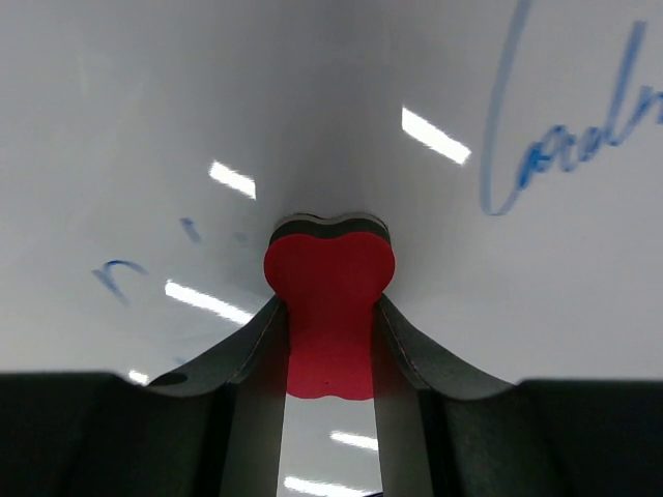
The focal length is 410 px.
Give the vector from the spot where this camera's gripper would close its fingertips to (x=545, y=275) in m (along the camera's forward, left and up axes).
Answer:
(0.002, -0.081, 0.009)

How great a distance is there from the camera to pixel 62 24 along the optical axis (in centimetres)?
10.6

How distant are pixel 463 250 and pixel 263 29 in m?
0.10

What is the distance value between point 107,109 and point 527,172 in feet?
0.43

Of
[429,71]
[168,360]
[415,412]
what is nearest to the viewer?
[415,412]

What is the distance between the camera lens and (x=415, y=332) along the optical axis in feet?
0.34

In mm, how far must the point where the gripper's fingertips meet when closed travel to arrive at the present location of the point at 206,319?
50

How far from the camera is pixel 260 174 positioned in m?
0.13

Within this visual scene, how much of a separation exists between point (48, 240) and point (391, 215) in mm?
119

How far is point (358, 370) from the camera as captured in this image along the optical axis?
0.14 meters

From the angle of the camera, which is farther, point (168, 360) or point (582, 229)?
point (168, 360)

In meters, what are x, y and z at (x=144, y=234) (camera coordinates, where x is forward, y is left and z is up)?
(0.139, 0.065, 0.007)

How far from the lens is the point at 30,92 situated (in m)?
0.11

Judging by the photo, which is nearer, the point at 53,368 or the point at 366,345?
the point at 366,345

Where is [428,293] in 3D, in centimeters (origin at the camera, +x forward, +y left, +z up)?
(15.4, -3.6, -1.5)

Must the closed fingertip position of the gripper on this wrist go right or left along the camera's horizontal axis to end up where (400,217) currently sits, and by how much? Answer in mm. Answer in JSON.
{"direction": "right", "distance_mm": 24}

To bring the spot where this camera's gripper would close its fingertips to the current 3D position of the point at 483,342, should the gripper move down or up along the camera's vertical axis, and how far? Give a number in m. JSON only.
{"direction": "down", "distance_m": 0.019}

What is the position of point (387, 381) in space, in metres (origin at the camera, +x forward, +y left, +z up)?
(0.098, -0.013, -0.031)

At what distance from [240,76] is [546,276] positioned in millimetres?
128

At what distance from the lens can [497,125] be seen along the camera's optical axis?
0.12m

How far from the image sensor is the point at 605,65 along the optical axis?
114 millimetres

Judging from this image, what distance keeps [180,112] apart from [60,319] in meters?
0.10

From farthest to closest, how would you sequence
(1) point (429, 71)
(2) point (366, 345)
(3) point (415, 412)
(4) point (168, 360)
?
(4) point (168, 360) → (2) point (366, 345) → (1) point (429, 71) → (3) point (415, 412)

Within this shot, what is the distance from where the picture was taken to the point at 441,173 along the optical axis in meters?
0.13

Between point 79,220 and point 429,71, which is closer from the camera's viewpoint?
point 429,71

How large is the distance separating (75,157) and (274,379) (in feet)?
0.30

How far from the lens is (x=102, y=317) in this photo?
0.519 feet
